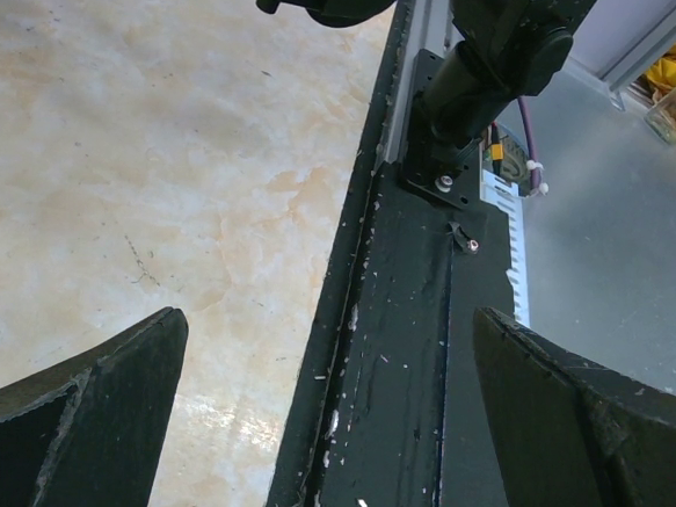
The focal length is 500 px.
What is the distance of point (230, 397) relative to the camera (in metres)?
0.234

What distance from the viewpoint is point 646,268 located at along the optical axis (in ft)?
1.523

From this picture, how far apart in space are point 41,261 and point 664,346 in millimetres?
448

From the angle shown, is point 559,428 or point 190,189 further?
point 190,189

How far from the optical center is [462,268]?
0.349 metres

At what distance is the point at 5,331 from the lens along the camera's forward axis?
0.206m

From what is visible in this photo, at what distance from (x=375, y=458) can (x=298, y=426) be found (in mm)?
41

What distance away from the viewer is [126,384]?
106 millimetres

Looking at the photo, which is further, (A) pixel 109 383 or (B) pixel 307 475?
(B) pixel 307 475

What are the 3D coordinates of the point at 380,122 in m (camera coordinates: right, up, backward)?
(0.035, 0.107, -0.411)

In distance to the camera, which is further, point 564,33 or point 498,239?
point 498,239

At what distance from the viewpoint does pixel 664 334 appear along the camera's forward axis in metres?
0.418

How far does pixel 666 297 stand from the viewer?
1.481 ft

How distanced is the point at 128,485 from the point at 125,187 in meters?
0.198

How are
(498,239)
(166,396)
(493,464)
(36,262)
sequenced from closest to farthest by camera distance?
(166,396)
(36,262)
(493,464)
(498,239)

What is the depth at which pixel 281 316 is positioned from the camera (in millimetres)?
271

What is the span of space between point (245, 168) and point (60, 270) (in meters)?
0.128

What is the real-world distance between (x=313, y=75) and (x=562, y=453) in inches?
14.41

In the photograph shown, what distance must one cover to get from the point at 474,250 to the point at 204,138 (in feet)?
0.657

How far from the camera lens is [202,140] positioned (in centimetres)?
31.3

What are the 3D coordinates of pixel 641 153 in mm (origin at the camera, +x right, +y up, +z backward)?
(367, 121, -610)

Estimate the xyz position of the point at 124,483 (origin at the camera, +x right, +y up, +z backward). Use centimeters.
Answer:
(-4.6, -4.9, -10.5)

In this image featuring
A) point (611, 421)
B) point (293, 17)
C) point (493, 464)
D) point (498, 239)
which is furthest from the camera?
point (293, 17)
